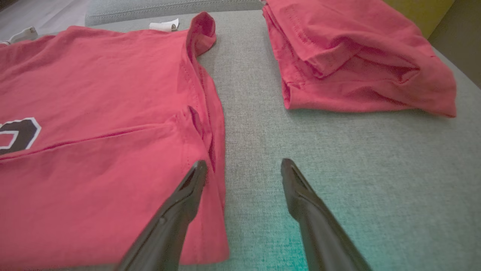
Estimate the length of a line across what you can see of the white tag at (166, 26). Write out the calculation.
Physical span ~ 3.6 cm
Endpoints: (149, 29), (178, 24)
Apparent span = sqrt((178 - 149)**2 + (29 - 24)**2) = 29 px
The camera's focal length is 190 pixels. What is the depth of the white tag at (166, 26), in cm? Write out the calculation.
Distance from the camera = focal length * physical span / apparent span = 190 * 3.6 / 29 = 23.6 cm
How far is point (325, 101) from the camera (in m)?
0.14
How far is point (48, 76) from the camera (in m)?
0.18
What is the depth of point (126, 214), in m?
0.10
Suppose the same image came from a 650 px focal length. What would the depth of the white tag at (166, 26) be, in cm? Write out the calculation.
Distance from the camera = focal length * physical span / apparent span = 650 * 3.6 / 29 = 80.7 cm
